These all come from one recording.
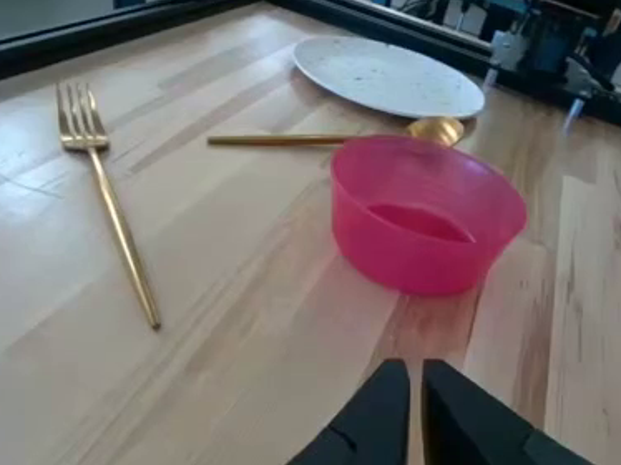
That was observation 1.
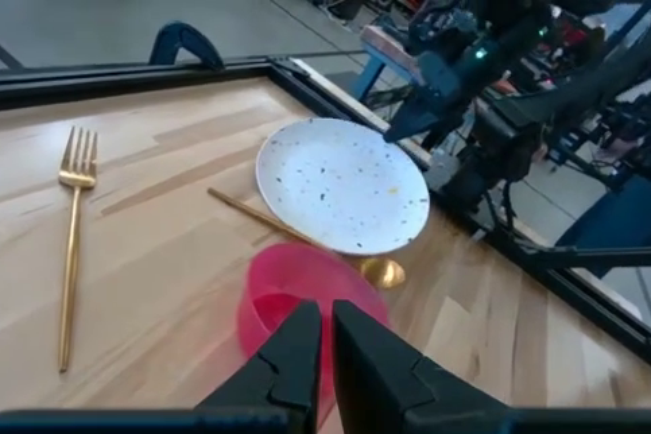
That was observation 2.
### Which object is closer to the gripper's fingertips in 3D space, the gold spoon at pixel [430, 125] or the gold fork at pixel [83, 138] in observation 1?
gold fork

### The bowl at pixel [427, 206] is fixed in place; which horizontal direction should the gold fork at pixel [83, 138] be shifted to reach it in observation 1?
right

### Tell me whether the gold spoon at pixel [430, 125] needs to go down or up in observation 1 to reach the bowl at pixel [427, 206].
down

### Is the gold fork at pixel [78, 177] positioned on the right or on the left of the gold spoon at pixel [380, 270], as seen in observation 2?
left

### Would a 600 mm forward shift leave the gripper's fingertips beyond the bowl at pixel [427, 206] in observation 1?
yes

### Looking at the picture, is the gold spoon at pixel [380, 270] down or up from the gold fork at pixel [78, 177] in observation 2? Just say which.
down

